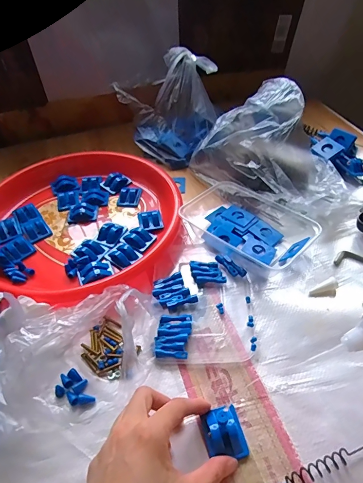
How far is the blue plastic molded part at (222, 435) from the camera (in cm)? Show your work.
Edges: (221, 406), (238, 460)
Real size ≈ 5.1 cm
Size in the image = √((238 - 221)² + (460 - 406)²) = 57 px
Focal length ≈ 350 px
Distance = focal length · real size / size in the image = 350 · 5.1 / 57 = 31.3 cm
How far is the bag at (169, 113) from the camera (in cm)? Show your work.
Edges: (175, 46), (175, 169)
Real size ≈ 20.9 cm
Size in the image = 169 - 46 = 123 px
Distance = focal length · real size / size in the image = 350 · 20.9 / 123 = 59.5 cm
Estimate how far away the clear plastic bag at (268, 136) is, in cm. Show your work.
Edges: (189, 167), (334, 167)
Real size ≈ 21.8 cm
Size in the image = 334 - 189 = 145 px
Distance = focal length · real size / size in the image = 350 · 21.8 / 145 = 52.6 cm
